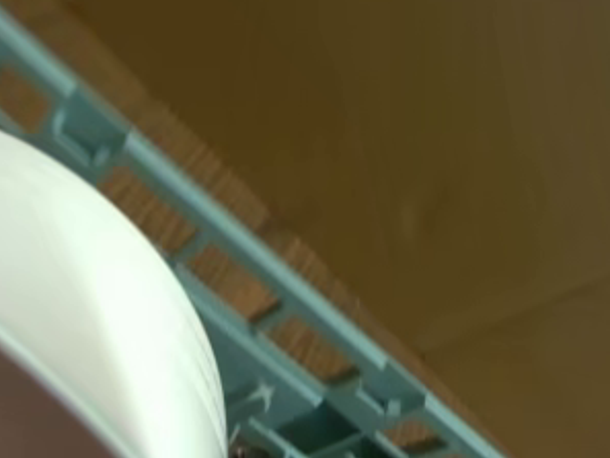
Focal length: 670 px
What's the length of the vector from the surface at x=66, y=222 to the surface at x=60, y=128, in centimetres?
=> 20.6 centimetres
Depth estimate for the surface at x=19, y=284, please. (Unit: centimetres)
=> 6.3 centimetres
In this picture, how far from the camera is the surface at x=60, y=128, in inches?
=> 10.5 inches
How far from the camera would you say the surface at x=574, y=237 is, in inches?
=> 17.5 inches
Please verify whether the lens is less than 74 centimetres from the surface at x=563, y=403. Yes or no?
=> yes
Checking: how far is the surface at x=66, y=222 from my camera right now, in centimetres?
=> 7.8 centimetres
